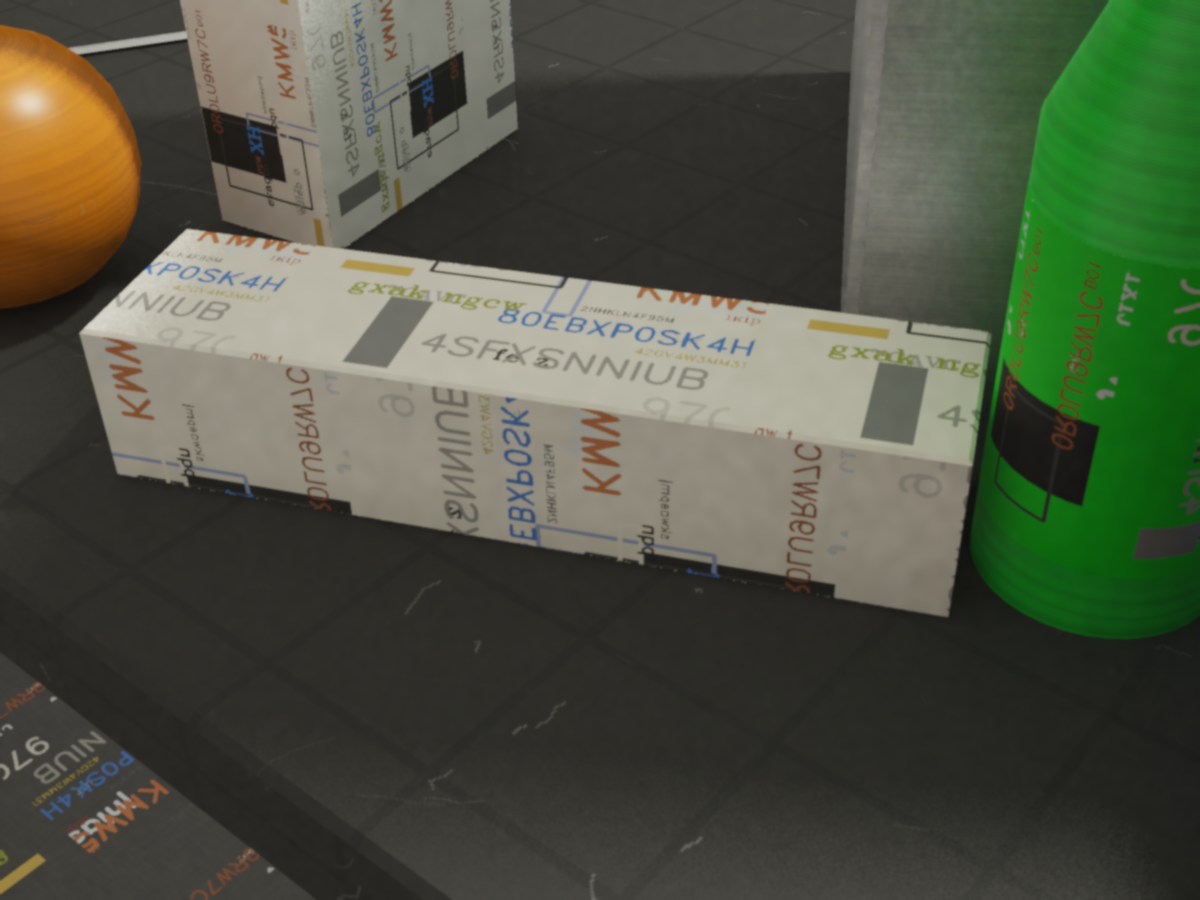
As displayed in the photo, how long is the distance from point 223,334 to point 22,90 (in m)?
0.10

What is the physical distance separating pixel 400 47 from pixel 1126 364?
8.96 inches

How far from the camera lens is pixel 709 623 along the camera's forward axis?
286 millimetres

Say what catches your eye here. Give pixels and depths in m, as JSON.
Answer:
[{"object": "box", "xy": [552, 412], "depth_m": 0.282}]

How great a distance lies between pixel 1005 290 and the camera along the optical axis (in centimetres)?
31.8

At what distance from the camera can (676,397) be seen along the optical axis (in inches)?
11.04

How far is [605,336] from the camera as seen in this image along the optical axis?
0.30 m

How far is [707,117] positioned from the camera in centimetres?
46.7

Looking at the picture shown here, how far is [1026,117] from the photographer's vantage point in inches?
11.58

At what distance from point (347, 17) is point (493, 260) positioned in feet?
0.23

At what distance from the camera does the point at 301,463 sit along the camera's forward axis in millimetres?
309

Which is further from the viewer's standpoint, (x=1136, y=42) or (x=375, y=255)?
(x=375, y=255)

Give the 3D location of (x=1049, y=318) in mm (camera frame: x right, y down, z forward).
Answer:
(76, -22, 253)

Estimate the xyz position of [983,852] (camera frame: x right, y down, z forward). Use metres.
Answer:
(0.062, 0.065, 0.242)

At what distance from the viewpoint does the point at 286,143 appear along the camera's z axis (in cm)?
38.8

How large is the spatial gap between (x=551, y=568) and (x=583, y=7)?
30.7 cm

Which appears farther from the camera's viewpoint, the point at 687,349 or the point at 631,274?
the point at 631,274
